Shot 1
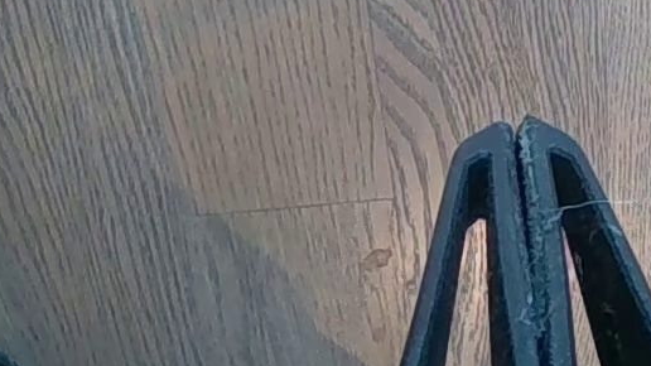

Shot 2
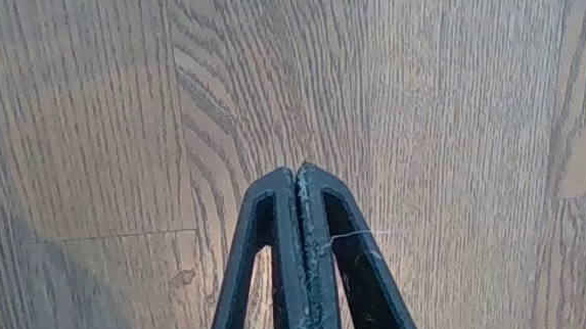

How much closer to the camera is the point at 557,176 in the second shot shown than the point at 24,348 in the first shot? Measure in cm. 9
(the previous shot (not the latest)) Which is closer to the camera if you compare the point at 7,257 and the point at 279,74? point at 279,74
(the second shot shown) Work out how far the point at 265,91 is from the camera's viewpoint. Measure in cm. 44
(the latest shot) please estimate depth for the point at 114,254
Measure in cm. 47
